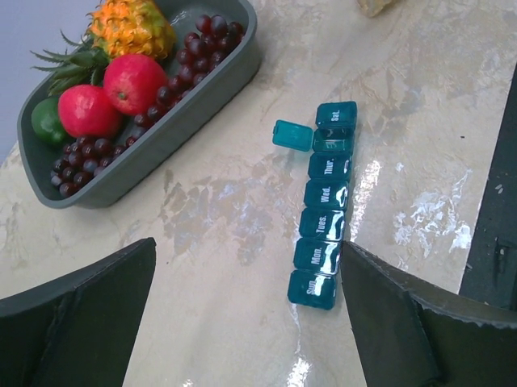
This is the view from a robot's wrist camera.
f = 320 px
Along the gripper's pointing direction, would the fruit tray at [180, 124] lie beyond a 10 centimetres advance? yes
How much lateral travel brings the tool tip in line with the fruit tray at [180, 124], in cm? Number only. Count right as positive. -8.8
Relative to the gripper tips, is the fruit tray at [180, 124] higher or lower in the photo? higher
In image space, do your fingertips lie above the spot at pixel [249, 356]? yes
